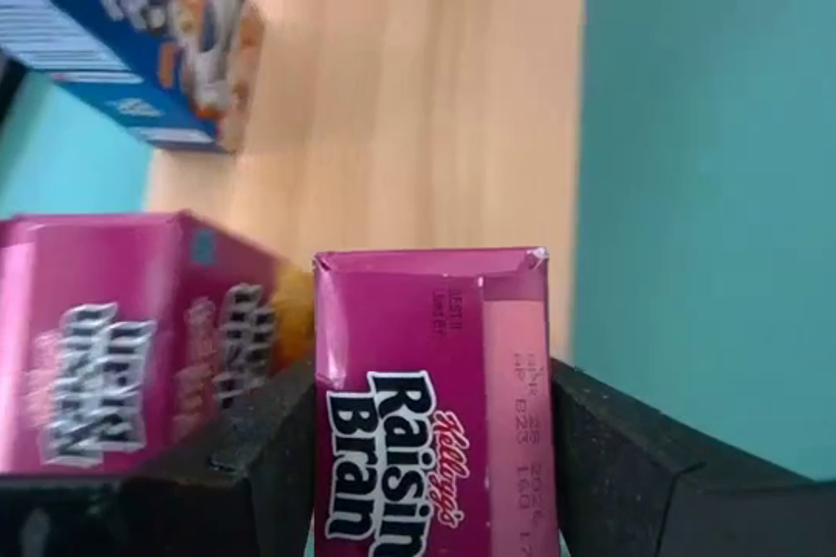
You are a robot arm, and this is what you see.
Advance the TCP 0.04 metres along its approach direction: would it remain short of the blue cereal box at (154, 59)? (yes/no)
yes
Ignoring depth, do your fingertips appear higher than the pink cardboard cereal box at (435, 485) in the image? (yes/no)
Yes.
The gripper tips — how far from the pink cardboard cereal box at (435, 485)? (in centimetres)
3.2 centimetres from the fingertips.
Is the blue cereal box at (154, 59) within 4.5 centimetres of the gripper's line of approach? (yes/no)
no
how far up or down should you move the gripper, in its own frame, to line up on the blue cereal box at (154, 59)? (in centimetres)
It's 6.9 centimetres up.
